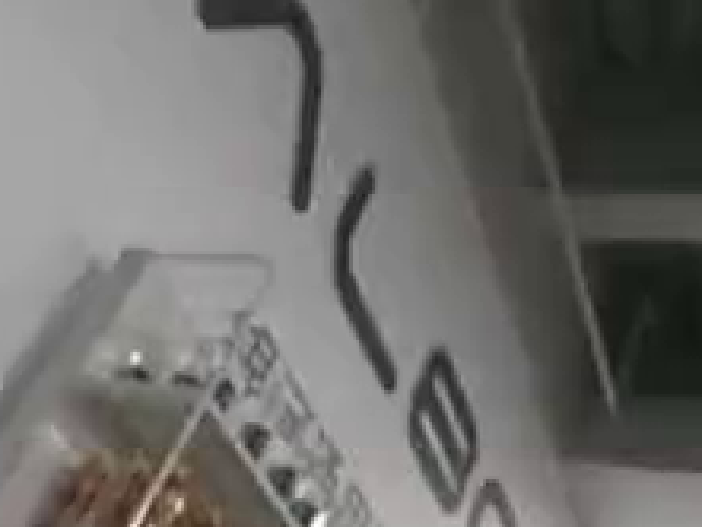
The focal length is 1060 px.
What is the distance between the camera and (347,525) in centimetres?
320.9

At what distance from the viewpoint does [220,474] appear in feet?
6.544

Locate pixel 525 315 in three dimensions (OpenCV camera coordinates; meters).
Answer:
(0.749, 0.227, 4.441)

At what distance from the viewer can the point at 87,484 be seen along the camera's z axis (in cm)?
193.9

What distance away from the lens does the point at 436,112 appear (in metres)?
3.502

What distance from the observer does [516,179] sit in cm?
418.6

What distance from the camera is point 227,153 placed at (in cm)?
251.1

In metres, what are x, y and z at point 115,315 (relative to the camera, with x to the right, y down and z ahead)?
(-0.444, 0.103, 2.038)

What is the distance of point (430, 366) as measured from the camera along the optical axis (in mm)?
3666

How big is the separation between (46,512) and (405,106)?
180.2 centimetres

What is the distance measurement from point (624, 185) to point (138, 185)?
7.399 feet

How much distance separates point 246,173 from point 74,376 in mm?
784

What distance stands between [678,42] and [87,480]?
3053 mm

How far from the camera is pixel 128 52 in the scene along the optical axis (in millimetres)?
2181

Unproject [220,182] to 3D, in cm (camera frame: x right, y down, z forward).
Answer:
(-29.7, -18.4, 249.5)

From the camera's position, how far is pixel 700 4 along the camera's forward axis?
3.912 meters
